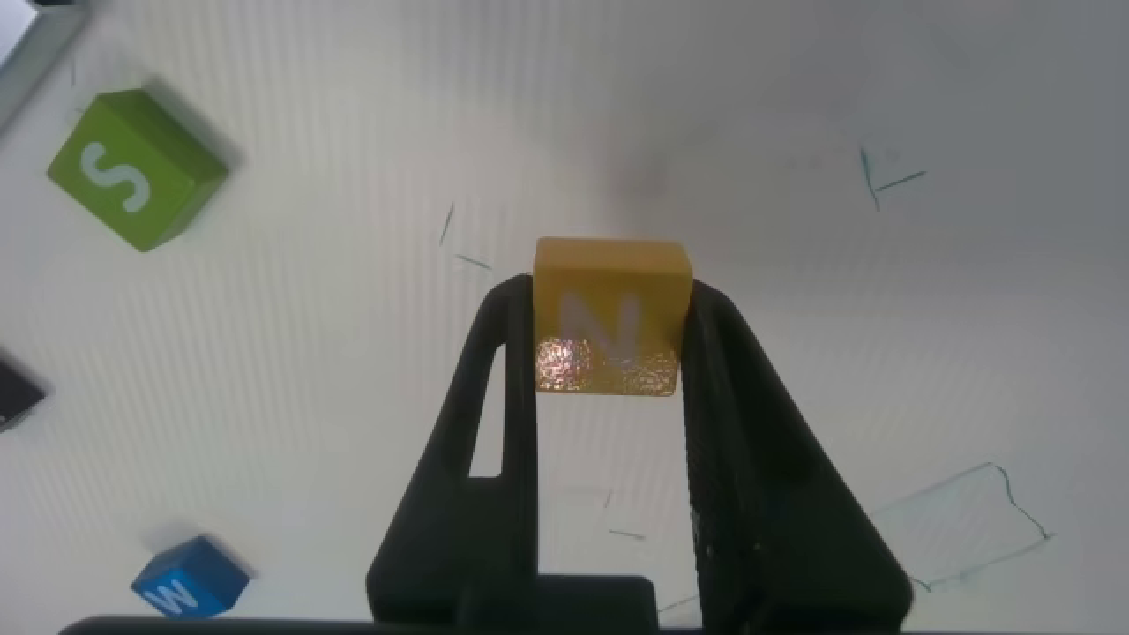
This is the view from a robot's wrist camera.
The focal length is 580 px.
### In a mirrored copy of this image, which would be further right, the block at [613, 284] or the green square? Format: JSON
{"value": "the green square"}

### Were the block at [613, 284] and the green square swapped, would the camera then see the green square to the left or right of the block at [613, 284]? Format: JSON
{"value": "right"}

